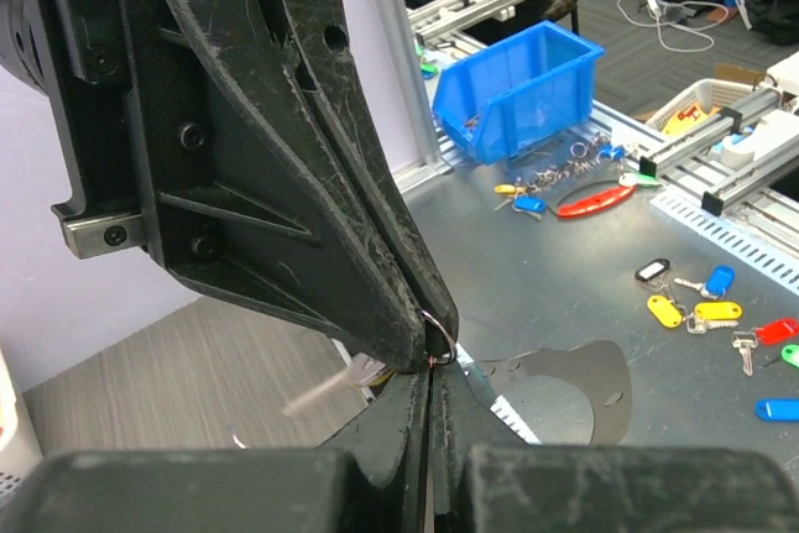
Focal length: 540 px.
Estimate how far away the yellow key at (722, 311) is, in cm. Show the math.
Physical size ≈ 5.0 cm
Endpoints: (694, 311), (741, 311)
Size in the image = 741 - 694 = 47 px
Distance = focal length * physical size / size in the image = 540 * 5.0 / 47 = 57.4 cm
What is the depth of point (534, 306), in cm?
66.3
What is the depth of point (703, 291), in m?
0.620
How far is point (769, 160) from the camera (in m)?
0.716
